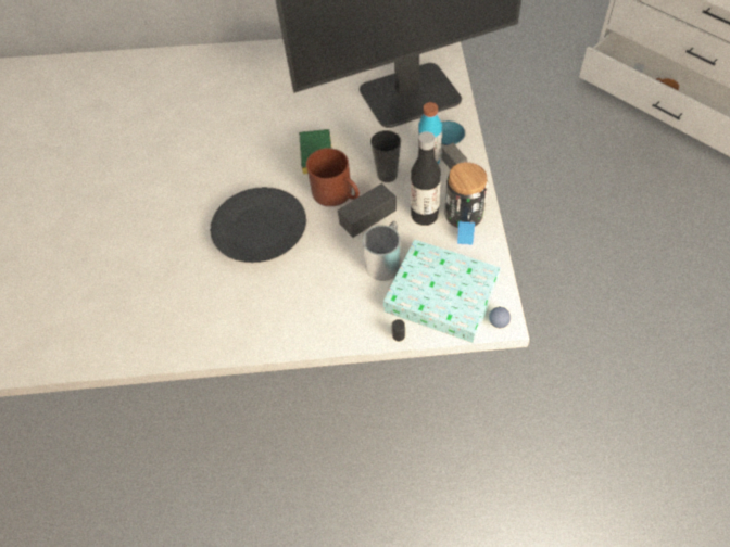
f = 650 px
Could you estimate how much farther pixel 431,64 is from the camera than the mug at pixel 382,244 (cm)? Number only.
Answer: 33
What's the as-the-crow-flies distance from the bowl at pixel 452,132 to the mug at pixel 382,244 (cm)? Number only.
Answer: 38
Can you tell how far the ball at pixel 500,317 is from the camera (cm)? Number only.
Answer: 120
How much distance separates the camera from the bowl at pixel 452,132 (cm)? Number only.
Answer: 153
What's the camera's distance to the jar at pixel 465,194 (cm)? Number only.
Answer: 128
depth from camera for pixel 217,73
(Unit: cm) Number only.
Answer: 169
